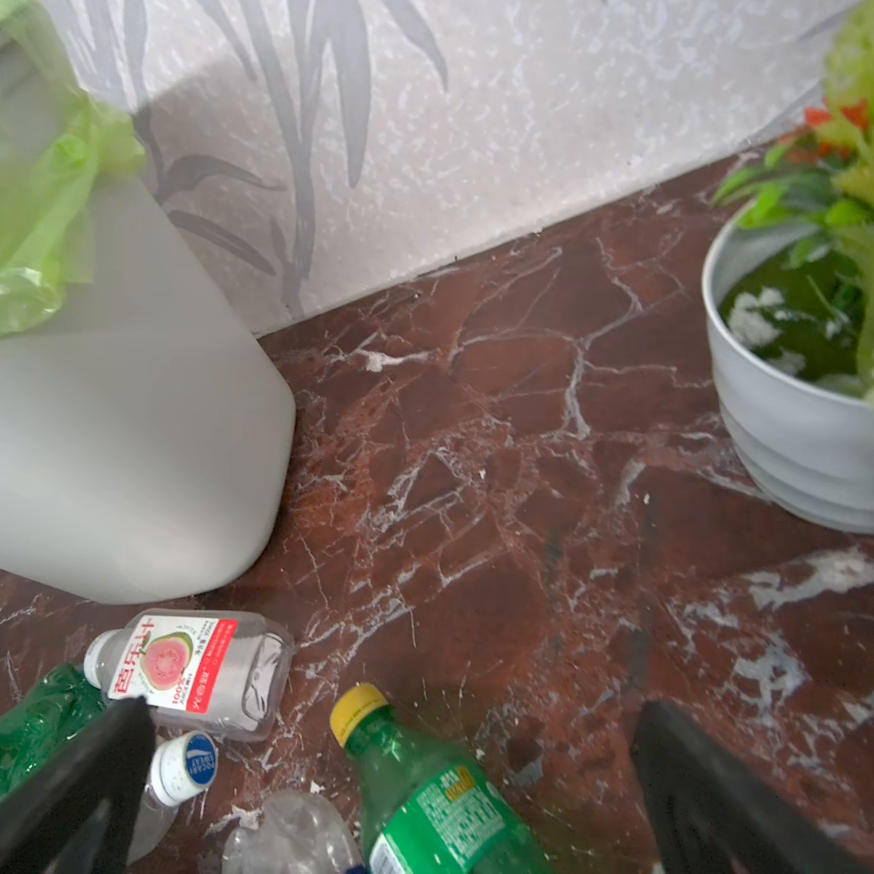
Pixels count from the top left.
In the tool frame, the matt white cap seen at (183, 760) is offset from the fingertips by 11 centimeters to the left, 18 centimeters down and 11 centimeters forward.
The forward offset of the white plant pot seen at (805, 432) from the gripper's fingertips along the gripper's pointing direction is 10 centimeters.
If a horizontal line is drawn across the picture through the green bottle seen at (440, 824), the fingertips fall above it.
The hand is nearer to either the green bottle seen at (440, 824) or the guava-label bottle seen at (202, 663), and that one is the green bottle.
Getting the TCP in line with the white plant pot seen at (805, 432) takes 16 centimeters to the right and 1 centimeter up.
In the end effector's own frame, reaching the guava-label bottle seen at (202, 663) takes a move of 11 centimeters to the left, 16 centimeters down and 15 centimeters forward.
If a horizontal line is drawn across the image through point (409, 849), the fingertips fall above it.
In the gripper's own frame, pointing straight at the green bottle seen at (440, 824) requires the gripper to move down.
